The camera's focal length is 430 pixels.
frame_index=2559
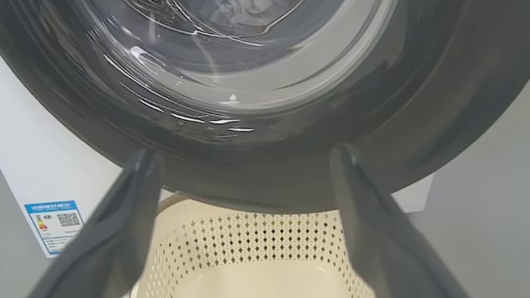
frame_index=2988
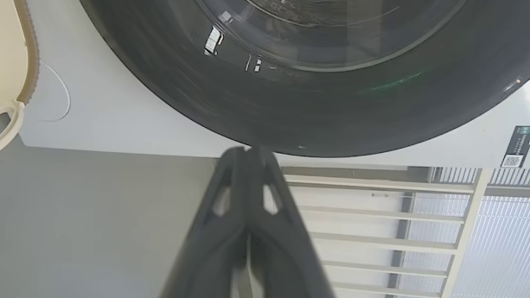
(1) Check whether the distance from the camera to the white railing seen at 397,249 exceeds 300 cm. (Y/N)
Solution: N
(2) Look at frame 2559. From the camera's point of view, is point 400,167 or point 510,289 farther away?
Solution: point 510,289
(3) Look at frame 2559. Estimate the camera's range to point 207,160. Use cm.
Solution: 40
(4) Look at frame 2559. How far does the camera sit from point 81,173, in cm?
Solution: 52
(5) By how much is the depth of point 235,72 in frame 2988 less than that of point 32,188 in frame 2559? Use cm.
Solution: 11
